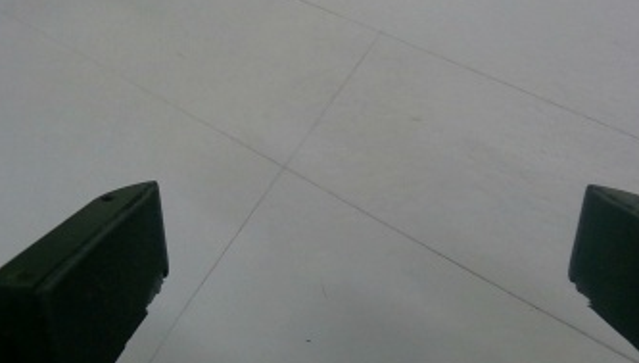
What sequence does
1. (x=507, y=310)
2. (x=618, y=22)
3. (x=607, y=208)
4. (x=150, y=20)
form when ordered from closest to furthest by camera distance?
(x=607, y=208) → (x=507, y=310) → (x=618, y=22) → (x=150, y=20)

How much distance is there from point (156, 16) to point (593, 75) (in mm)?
240

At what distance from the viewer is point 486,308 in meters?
0.167

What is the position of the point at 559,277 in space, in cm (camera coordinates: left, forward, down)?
(-9.8, 16.8, 3.9)

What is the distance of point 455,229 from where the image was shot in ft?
0.591

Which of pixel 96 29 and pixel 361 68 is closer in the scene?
pixel 361 68

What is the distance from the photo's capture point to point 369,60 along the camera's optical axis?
218mm

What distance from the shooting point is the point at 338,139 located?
0.203 meters

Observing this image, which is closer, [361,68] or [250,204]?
[250,204]

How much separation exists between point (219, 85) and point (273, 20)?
0.165ft

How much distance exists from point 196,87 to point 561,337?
0.670 ft

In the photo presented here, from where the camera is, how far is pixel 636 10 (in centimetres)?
21.2

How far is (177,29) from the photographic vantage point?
9.48 inches

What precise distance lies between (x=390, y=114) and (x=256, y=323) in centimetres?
11.5

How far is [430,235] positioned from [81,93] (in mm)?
200

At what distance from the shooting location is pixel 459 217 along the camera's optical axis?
0.182 metres

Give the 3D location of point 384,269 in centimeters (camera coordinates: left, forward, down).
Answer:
(-2.8, 17.7, 3.7)

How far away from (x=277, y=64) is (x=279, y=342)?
5.48 inches

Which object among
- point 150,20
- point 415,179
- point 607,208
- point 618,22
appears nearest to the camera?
point 607,208

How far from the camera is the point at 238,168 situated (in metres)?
0.203

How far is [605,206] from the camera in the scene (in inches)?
3.13

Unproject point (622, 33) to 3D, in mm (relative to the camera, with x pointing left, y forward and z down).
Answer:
(-155, 208, -76)

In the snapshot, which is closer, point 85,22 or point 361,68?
point 361,68
